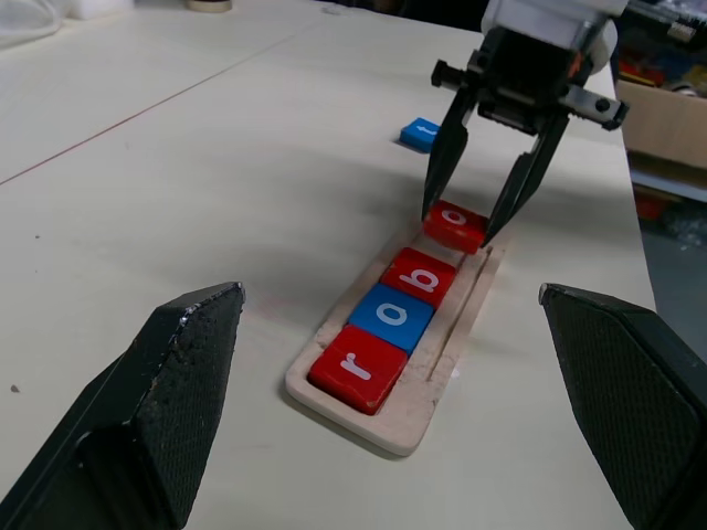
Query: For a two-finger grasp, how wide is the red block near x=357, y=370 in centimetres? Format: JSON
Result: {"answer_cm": 3}
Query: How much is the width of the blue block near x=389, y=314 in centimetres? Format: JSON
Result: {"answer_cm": 3}
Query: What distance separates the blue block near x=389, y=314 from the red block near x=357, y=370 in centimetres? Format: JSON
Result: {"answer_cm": 4}
